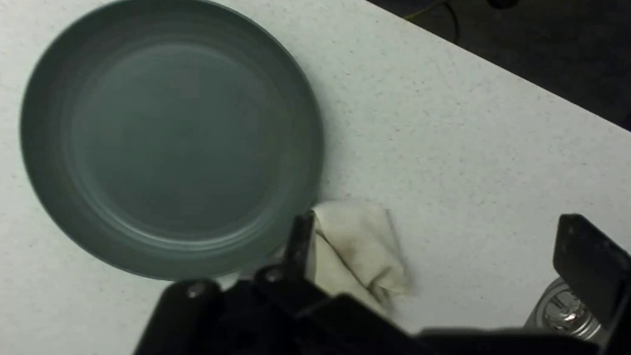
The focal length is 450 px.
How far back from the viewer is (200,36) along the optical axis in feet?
1.315

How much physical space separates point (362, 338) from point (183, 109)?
37.2cm

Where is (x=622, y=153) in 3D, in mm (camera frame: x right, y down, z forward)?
(320, -25, 445)

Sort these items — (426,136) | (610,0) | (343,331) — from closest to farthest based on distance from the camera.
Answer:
1. (343,331)
2. (426,136)
3. (610,0)

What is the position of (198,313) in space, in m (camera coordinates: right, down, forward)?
(-0.026, 0.030, 0.102)

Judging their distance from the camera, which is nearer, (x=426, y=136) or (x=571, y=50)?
(x=426, y=136)

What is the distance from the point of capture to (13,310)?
0.476 m

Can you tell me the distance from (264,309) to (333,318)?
26mm

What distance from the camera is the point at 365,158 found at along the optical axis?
0.439 metres

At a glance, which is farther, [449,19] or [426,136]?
[449,19]

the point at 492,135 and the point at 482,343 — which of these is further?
the point at 492,135

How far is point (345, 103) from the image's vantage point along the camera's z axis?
0.425m

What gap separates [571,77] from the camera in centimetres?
121.3

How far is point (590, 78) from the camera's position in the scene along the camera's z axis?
121.3 centimetres

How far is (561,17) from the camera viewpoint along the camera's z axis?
117.7 centimetres

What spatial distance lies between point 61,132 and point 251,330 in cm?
37.4

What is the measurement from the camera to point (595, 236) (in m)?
0.130

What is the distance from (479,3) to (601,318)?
121.1cm

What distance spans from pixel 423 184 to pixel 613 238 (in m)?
0.226

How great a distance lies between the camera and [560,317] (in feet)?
1.636

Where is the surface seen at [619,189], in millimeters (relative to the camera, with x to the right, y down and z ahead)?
(323, 13, 454)

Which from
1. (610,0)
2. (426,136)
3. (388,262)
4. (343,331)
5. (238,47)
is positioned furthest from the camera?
(610,0)

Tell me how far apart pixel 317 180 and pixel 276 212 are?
56mm
